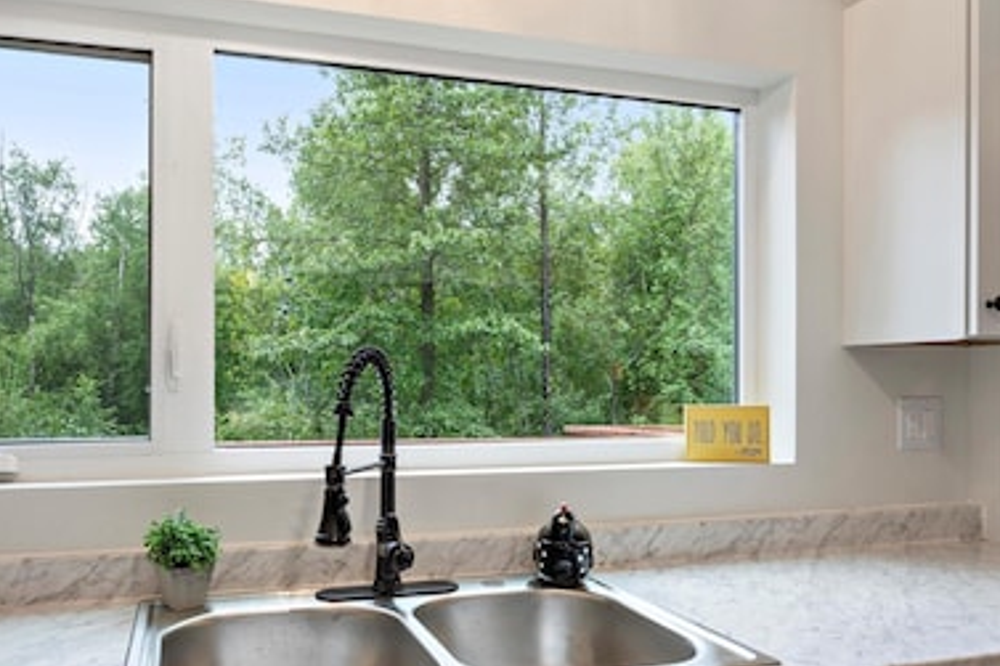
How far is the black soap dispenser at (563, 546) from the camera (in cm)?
149.8
